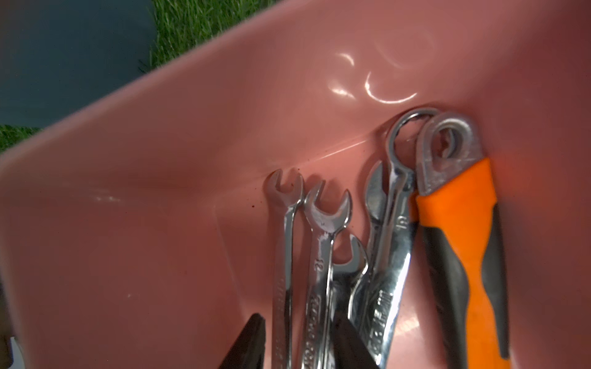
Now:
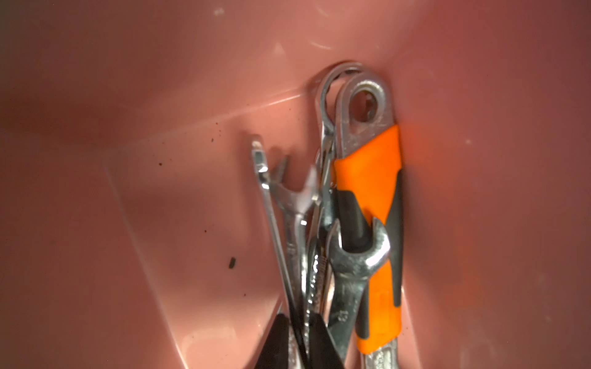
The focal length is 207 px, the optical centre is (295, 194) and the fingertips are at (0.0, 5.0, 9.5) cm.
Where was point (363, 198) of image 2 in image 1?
[454, 235]
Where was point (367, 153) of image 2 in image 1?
[455, 188]
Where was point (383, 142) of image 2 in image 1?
[472, 176]
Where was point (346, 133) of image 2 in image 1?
[429, 171]
